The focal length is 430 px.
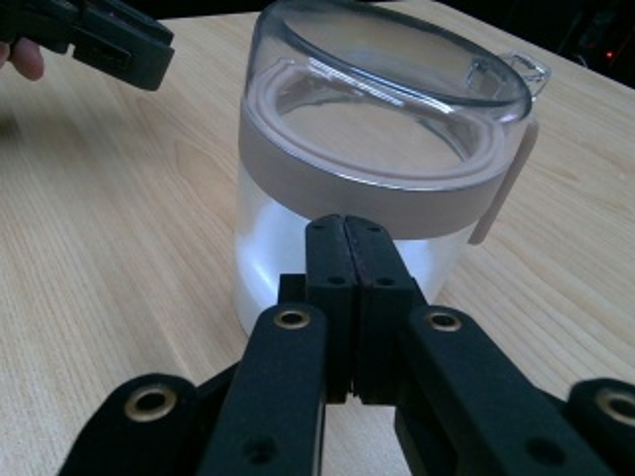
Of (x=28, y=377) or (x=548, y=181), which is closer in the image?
(x=28, y=377)

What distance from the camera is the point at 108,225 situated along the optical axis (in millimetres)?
200

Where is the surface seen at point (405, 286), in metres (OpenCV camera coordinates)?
(0.016, 0.009, 0.079)

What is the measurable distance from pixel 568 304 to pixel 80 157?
0.264m

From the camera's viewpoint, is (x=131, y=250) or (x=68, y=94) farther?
(x=68, y=94)

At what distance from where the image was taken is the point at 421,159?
0.368 feet

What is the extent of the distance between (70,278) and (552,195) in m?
0.277

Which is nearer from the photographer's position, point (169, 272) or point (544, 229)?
point (169, 272)

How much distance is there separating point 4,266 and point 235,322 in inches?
3.88

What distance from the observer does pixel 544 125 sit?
0.353 metres

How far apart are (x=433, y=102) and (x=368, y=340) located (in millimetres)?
57

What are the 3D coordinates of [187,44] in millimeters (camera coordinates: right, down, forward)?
(-110, -164, 362)

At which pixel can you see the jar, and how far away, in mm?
[372, 139], 112 mm

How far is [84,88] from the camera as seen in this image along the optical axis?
0.285 m

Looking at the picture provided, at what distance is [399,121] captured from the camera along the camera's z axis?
11.2 cm

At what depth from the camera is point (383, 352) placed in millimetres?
80

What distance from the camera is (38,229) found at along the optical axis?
0.191m

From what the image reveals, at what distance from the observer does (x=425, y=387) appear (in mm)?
65
